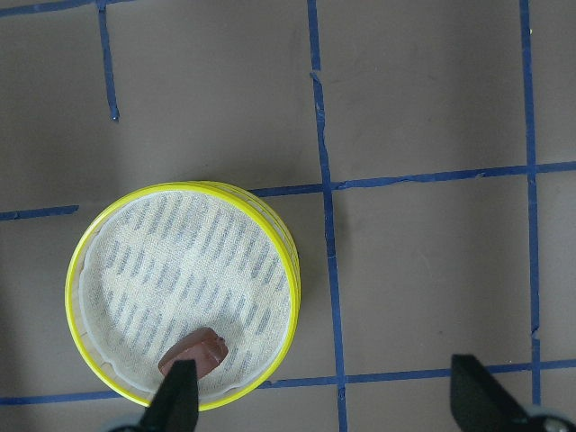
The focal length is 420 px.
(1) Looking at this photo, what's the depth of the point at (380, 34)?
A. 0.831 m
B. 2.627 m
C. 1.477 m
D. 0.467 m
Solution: D
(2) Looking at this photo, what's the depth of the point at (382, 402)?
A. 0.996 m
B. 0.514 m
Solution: B
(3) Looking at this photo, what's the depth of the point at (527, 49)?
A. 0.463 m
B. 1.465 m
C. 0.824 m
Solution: A
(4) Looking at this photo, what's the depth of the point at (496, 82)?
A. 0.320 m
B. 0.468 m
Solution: B
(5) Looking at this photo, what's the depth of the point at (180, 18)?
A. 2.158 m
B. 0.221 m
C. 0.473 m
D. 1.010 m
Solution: C
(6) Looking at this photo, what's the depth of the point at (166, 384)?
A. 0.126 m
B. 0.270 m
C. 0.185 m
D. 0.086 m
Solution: A
